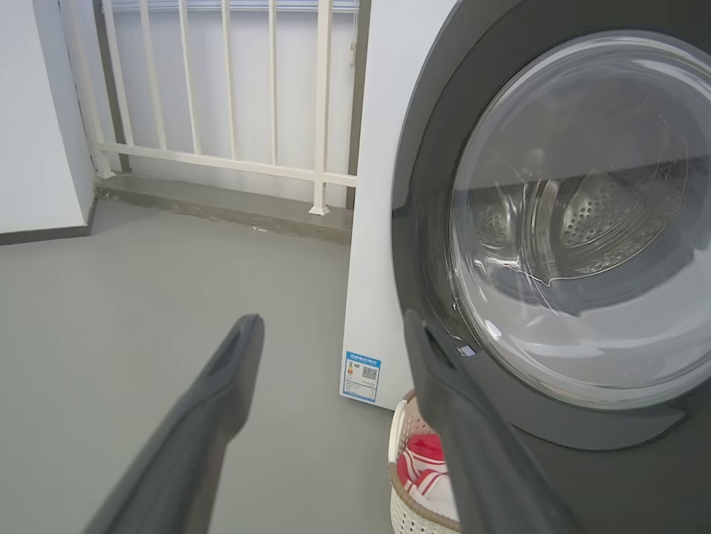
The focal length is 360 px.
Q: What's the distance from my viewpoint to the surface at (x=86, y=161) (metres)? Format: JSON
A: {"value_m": 1.37}
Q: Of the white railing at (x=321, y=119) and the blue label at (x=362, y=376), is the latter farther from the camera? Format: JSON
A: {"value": false}
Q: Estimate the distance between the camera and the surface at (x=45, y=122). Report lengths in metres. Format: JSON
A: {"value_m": 1.08}
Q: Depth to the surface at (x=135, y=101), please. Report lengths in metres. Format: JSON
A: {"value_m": 1.42}
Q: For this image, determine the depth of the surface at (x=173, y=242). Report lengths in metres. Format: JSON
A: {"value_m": 1.27}
